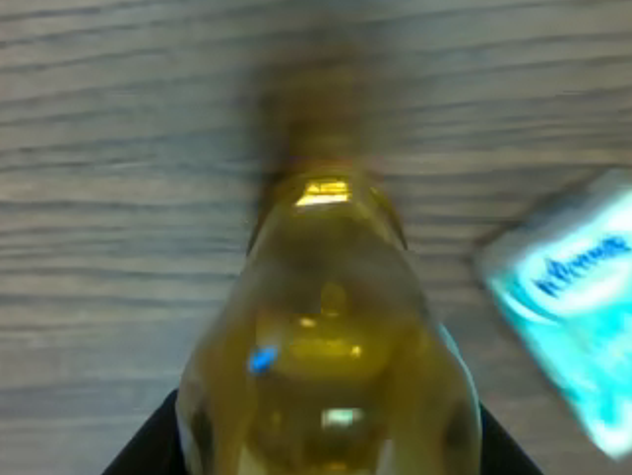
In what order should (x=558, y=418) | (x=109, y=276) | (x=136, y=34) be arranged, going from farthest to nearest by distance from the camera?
1. (x=558, y=418)
2. (x=109, y=276)
3. (x=136, y=34)

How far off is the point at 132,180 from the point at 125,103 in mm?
23

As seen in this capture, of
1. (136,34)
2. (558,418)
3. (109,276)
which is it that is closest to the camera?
(136,34)

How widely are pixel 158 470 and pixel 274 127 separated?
0.132m

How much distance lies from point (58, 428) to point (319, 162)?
12.8 centimetres

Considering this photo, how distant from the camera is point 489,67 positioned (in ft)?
0.610

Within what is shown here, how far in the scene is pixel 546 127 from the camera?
0.630 ft

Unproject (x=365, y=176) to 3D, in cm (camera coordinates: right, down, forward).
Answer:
(1.6, -1.9, 19.6)

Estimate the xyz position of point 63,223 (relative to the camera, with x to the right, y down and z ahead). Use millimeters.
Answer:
(-77, -5, 200)

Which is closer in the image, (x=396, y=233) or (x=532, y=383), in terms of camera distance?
(x=396, y=233)

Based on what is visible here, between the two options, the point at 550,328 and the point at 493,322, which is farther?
the point at 493,322

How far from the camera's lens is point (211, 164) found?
0.639 feet

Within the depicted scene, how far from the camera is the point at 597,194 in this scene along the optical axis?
183mm

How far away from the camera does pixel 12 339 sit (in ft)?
0.699

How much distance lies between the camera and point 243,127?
191mm

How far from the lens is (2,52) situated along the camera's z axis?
0.600 ft

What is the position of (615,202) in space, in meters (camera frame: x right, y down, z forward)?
(0.085, -0.010, 0.176)

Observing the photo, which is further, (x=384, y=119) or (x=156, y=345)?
(x=156, y=345)

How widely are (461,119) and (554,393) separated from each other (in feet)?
0.339

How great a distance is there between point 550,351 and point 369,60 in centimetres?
10.1

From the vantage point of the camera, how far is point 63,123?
190mm

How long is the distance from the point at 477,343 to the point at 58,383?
14.0 centimetres

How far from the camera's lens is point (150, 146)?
0.193 m
